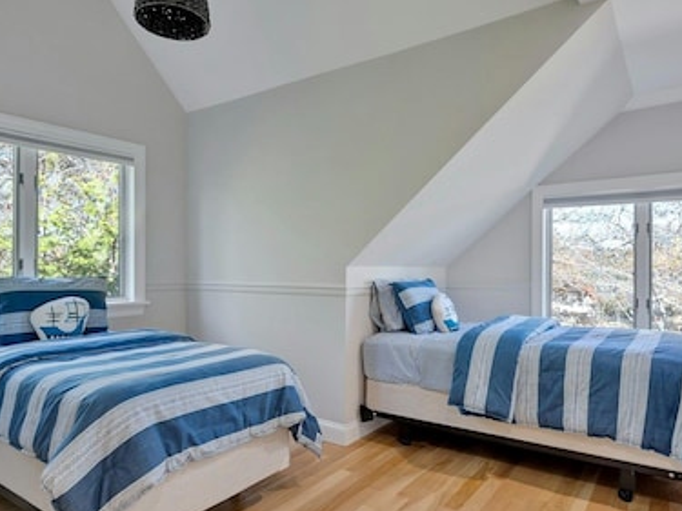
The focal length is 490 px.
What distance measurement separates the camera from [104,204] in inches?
142

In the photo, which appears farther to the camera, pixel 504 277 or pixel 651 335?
pixel 504 277

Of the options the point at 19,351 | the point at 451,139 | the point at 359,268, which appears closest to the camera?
the point at 19,351

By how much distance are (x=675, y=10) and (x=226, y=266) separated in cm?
317

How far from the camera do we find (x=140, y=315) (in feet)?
12.4

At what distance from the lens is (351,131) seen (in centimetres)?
309

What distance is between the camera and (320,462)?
2.81m

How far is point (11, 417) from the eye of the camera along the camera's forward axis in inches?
76.7

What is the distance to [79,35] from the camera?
3377mm

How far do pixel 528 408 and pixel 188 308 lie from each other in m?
2.75

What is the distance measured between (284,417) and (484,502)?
3.47 feet

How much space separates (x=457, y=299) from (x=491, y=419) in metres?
1.77

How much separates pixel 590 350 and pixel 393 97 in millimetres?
1778

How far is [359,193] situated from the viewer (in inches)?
121

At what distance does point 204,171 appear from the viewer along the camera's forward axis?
3.93 m

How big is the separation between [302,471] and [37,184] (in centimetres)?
247

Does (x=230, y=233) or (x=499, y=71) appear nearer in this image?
(x=499, y=71)

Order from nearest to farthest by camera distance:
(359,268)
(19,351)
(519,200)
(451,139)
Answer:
(19,351)
(451,139)
(359,268)
(519,200)

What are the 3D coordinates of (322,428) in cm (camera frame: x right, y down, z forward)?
(-12, 114, 322)

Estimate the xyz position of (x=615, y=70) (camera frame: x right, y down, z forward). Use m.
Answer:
(1.74, -1.17, 3.10)

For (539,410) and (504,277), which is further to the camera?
(504,277)

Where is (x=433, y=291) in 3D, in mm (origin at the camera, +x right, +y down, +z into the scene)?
(671, 265, 3516)

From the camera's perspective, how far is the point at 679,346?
2547 millimetres
